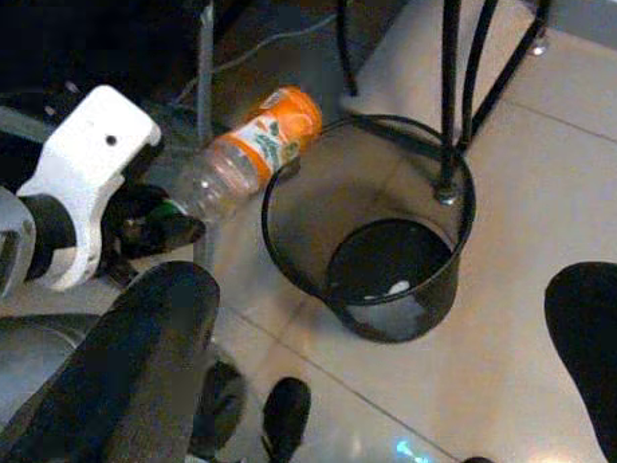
Input: Which is the far one, the surface at (10, 367) or the surface at (537, 101)? Tell me briefly.
Output: the surface at (537, 101)
Input: Compared with the surface at (87, 414), is the surface at (331, 354) farther from the camera?
Output: Yes
Input: Check: the surface at (57, 395) nearer than 10 cm to camera?
Output: Yes
Input: Less than 5.3 cm between the lens and the surface at (169, 423)?
Output: No
